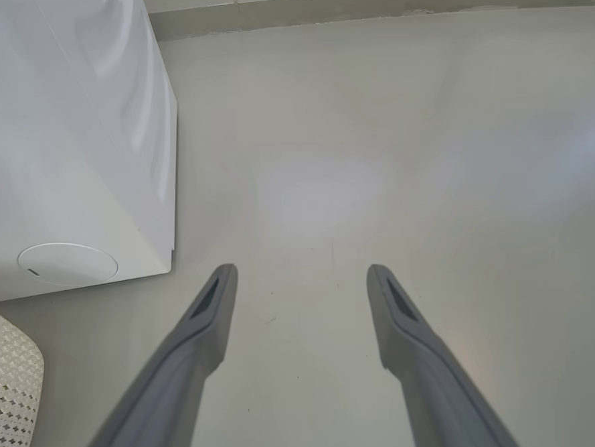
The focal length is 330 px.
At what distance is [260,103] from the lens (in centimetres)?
67.7

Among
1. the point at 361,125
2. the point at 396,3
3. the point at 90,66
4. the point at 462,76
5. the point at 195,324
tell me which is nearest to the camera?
the point at 195,324

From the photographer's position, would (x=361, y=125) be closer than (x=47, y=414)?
No

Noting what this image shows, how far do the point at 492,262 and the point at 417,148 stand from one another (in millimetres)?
237

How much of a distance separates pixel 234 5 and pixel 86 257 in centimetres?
71.4

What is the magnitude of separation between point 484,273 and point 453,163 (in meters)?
0.210

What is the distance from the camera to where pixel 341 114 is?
0.656m

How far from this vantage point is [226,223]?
0.506m

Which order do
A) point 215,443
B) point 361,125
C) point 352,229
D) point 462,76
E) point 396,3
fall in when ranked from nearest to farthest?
point 215,443 → point 352,229 → point 361,125 → point 462,76 → point 396,3

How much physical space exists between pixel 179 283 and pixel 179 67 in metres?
0.560

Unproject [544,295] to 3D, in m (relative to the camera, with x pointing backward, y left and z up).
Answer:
(-0.433, -0.324, -0.094)

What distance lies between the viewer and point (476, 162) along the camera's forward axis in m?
0.574

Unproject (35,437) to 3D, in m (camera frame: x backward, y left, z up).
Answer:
(-0.343, 0.287, -0.236)

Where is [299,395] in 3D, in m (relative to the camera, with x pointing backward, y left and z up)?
(-0.370, -0.002, -0.192)

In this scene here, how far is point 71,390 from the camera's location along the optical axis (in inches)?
14.63

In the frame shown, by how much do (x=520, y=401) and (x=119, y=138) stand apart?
51.2cm

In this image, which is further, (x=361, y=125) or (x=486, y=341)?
(x=361, y=125)

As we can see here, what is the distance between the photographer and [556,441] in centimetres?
34.0

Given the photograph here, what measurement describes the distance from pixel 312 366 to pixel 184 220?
0.938 feet

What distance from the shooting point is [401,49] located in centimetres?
79.2

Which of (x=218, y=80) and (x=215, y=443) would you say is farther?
(x=218, y=80)

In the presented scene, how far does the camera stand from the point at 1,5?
6.93 inches

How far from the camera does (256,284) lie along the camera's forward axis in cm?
44.7
